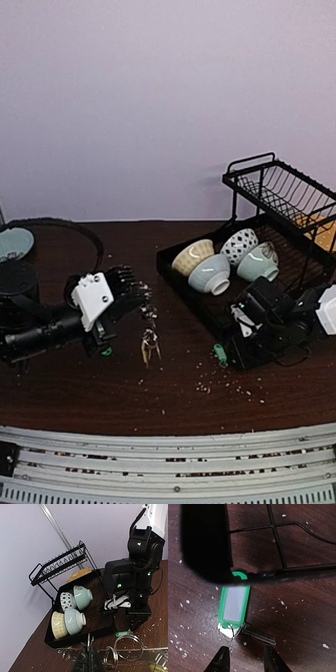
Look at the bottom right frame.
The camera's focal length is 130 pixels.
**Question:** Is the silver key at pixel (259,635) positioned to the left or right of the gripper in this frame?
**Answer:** Right

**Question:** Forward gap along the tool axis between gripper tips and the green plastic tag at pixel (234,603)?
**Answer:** Approx. 1 inch

